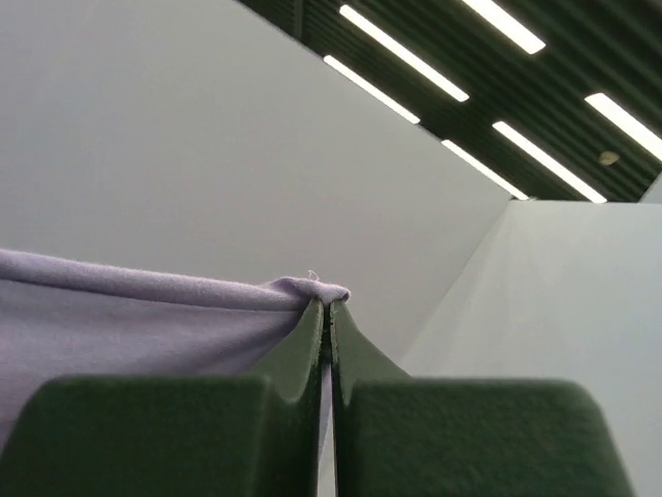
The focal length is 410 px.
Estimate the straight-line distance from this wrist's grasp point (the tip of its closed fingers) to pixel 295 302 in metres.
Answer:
0.012

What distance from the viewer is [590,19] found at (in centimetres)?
194.8

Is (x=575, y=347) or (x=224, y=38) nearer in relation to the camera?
(x=575, y=347)

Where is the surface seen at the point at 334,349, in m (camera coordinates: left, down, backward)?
(-0.001, 0.023, -0.097)

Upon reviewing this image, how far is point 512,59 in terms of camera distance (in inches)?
101.15

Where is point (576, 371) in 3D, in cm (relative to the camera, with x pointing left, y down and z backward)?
(-26.3, 12.7, -43.1)

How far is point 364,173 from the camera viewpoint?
763 millimetres

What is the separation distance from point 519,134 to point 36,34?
3.382m

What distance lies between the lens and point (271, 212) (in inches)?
29.89

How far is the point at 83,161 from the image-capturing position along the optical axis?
28.43 inches

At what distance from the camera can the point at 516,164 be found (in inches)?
149.97

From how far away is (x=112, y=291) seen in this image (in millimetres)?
140

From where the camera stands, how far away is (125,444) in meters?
0.031

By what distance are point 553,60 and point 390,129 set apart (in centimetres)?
218.6

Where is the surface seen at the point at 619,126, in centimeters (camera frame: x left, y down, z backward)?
(-178.0, -78.0, -248.5)

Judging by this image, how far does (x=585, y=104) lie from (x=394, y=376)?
3078mm

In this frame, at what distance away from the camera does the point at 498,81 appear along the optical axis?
2.872m

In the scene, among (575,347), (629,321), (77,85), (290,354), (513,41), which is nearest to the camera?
(290,354)

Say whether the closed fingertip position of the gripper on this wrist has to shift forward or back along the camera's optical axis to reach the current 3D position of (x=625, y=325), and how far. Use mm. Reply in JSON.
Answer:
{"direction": "forward", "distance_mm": 260}

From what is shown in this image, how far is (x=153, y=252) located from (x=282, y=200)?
0.259 metres

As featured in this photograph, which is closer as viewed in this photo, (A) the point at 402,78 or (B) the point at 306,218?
(B) the point at 306,218

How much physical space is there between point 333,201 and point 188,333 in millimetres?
634

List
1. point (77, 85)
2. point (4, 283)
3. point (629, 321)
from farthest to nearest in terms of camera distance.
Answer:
point (77, 85), point (629, 321), point (4, 283)

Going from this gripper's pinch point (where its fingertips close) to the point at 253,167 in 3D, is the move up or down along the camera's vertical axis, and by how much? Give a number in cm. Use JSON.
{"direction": "up", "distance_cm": 17.7}

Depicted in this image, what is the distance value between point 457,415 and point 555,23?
2.633 metres

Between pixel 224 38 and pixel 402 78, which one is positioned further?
pixel 402 78

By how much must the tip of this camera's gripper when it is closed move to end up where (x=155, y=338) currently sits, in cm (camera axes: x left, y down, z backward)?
(6.1, 1.1, 0.5)
